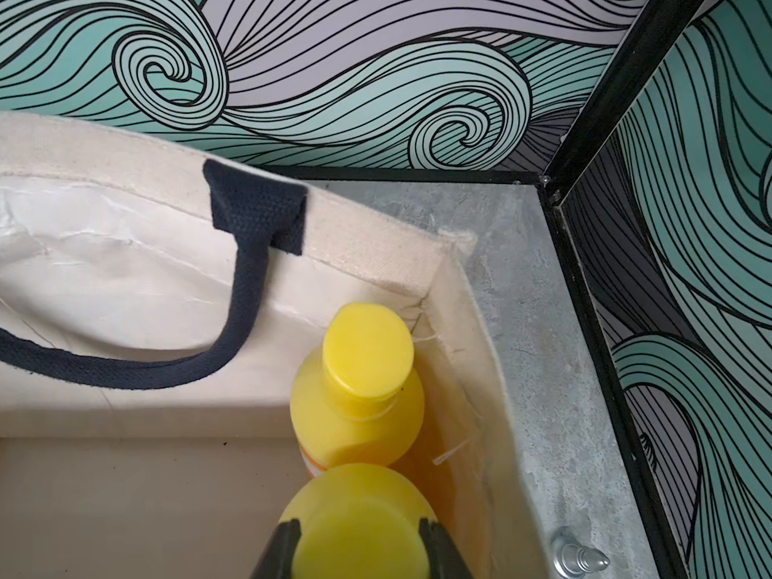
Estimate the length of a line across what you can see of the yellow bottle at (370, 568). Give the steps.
Real size ≈ 2.7 cm
Opposite edges: (291, 568), (429, 568)
Size in the image = 429 − 291 = 138 px
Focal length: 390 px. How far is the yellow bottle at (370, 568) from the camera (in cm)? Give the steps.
Depth = focal length × real size / size in the image = 390 × 2.7 / 138 = 7.6 cm
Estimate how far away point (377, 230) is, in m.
0.134
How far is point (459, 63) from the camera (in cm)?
41.5
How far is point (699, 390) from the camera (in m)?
0.355
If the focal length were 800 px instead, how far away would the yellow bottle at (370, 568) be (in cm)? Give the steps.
Depth = focal length × real size / size in the image = 800 × 2.7 / 138 = 15.7 cm
